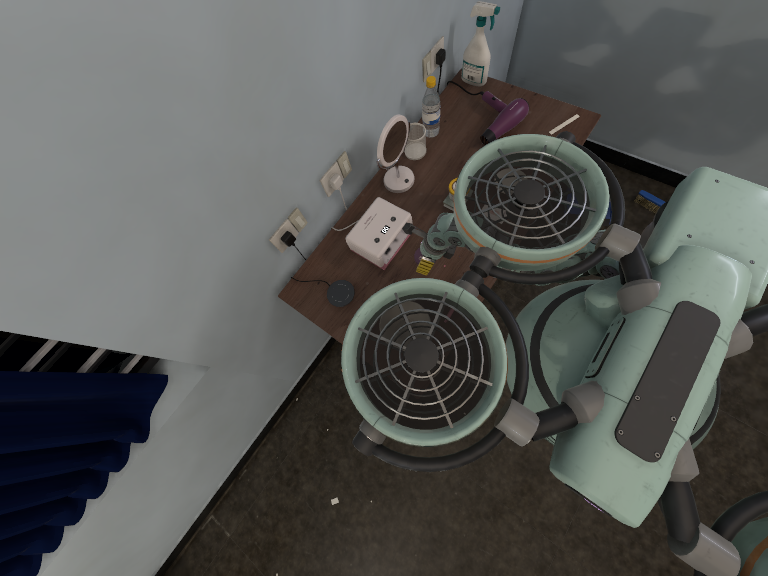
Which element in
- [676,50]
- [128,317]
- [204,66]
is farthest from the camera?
[676,50]

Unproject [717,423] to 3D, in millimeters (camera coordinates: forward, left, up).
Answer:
(1420, -1480, -601)

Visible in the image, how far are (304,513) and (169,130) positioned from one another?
1662mm

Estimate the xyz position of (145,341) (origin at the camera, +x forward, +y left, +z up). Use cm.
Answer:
(76.9, 57.3, -12.9)

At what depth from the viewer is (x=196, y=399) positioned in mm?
1049

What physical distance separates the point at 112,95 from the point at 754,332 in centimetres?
97.0

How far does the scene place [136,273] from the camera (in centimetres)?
66.4

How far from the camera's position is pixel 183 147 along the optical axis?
612mm

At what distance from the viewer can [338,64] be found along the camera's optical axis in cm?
81.5

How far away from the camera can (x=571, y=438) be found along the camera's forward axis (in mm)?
409

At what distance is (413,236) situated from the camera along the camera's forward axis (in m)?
1.098

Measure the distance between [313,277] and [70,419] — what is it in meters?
0.726

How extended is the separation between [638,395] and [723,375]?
1685mm

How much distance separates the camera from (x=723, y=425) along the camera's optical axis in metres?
1.415

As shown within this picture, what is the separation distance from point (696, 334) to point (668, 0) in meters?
1.626

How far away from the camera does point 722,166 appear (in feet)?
5.273

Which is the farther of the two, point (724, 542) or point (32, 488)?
point (32, 488)

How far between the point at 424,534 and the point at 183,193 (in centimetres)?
162.5

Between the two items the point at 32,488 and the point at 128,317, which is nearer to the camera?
the point at 128,317

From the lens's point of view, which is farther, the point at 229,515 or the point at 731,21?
the point at 229,515

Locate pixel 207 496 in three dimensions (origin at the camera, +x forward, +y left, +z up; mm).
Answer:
(1499, 827, -977)

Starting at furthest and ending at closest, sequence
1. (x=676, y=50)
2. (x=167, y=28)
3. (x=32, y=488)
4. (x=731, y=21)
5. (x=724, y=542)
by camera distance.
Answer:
1. (x=676, y=50)
2. (x=731, y=21)
3. (x=32, y=488)
4. (x=167, y=28)
5. (x=724, y=542)

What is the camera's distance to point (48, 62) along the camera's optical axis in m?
0.419
